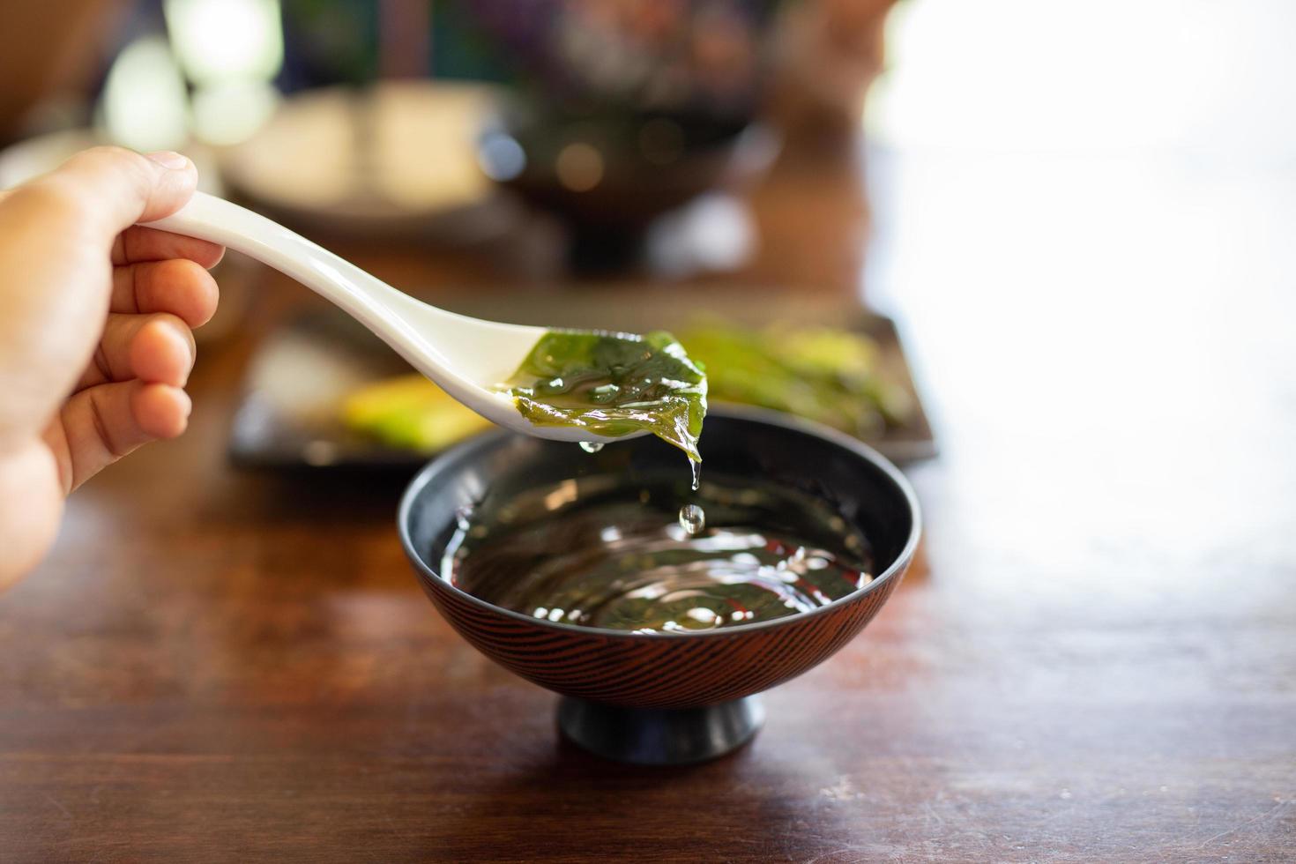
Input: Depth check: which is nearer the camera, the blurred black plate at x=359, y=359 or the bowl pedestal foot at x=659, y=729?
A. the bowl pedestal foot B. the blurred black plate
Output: A
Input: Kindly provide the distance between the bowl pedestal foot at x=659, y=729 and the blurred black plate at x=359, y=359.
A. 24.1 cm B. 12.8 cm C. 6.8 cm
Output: A
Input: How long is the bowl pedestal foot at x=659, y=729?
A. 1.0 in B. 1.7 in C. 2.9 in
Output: B
